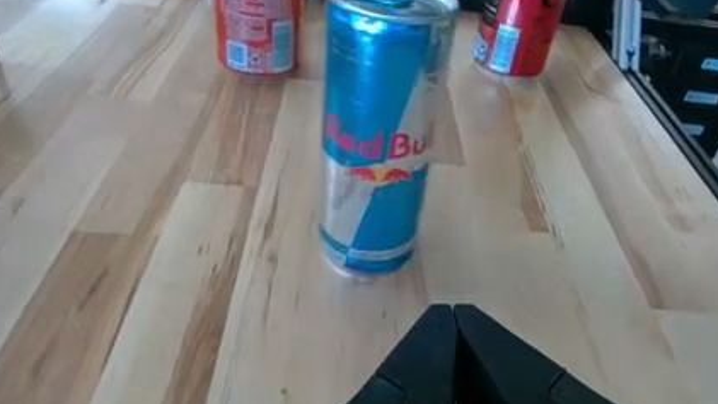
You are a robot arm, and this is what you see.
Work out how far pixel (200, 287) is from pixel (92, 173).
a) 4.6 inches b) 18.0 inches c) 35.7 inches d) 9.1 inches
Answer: a)
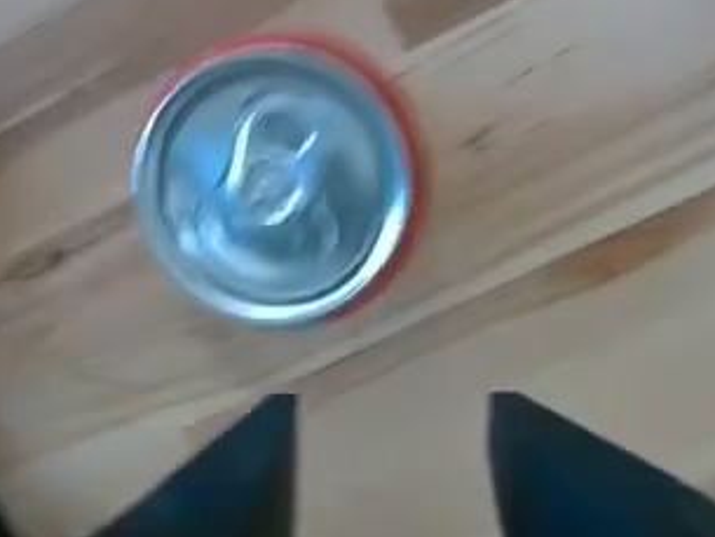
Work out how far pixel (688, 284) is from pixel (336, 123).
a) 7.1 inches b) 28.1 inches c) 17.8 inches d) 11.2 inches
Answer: a)
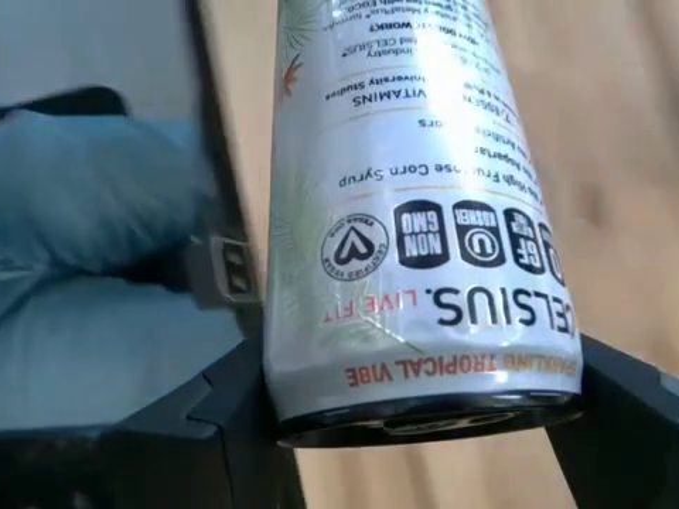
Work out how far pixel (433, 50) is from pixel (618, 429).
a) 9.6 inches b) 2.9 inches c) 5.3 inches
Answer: b)
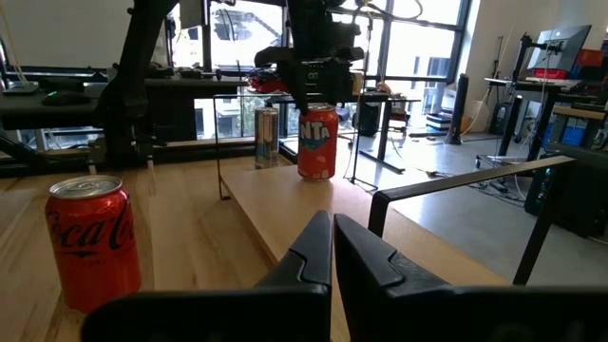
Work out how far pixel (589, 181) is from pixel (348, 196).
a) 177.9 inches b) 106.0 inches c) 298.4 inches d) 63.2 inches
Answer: b)
